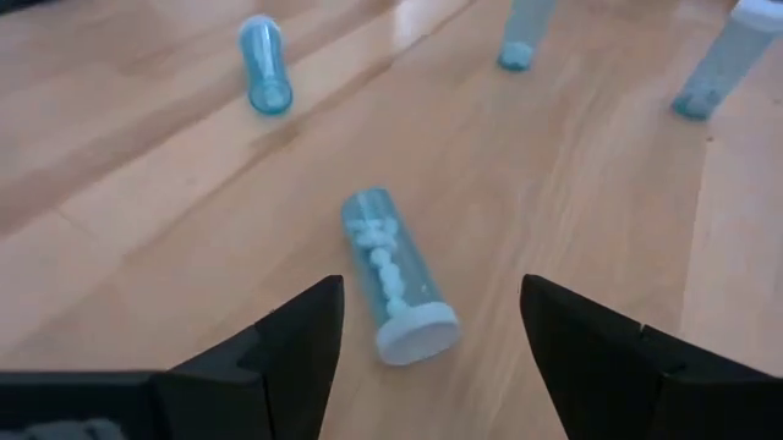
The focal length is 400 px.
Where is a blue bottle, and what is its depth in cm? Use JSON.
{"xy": [270, 93], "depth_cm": 20.4}
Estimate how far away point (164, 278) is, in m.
0.144
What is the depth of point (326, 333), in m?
0.087
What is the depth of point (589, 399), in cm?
7.5
